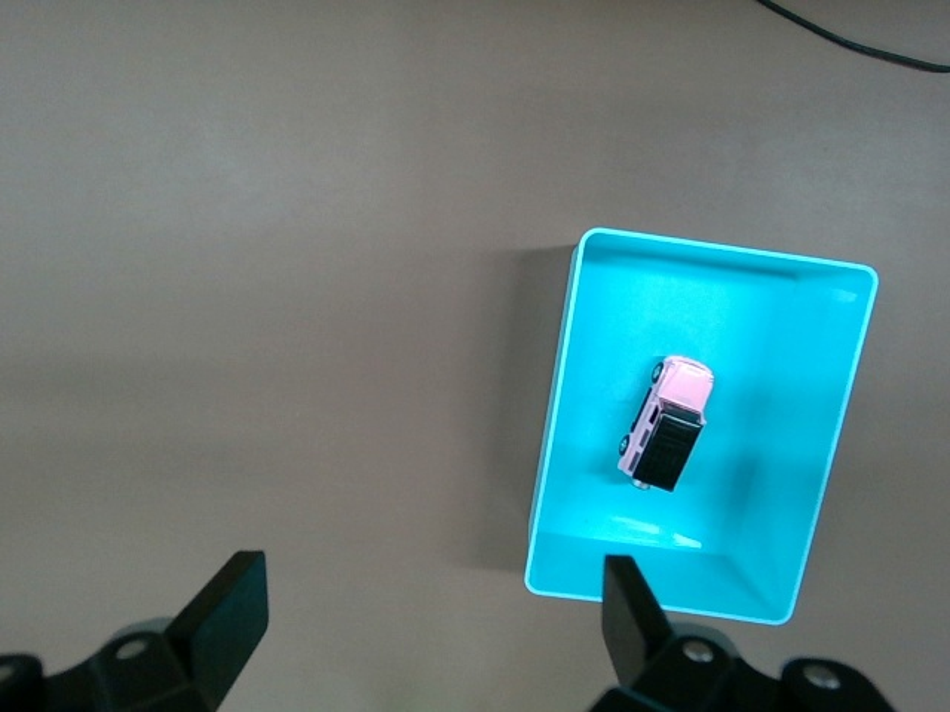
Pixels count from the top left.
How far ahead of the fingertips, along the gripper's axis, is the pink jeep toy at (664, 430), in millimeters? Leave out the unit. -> 359
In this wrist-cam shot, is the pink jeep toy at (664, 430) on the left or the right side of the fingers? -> right
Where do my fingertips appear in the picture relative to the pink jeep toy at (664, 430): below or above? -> below
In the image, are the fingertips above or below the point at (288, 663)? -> above
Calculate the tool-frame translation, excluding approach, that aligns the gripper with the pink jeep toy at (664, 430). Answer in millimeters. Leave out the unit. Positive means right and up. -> [185, -49]
